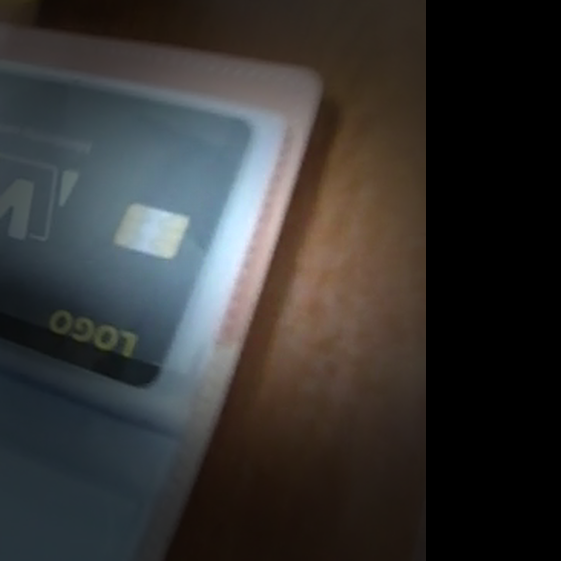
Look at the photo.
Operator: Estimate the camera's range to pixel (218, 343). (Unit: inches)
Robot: 4.6 inches
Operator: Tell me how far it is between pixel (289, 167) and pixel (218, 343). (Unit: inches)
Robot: 1.5 inches
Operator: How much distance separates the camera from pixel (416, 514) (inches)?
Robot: 4.1 inches
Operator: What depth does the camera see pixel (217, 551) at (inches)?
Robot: 4.1 inches
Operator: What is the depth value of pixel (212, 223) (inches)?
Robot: 4.8 inches
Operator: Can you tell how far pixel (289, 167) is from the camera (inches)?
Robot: 5.1 inches
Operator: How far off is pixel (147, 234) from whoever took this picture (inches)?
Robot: 4.8 inches
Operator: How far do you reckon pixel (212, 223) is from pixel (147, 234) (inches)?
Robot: 0.5 inches
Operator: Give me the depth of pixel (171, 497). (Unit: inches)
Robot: 4.3 inches
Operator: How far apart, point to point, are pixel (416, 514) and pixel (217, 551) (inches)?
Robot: 1.4 inches
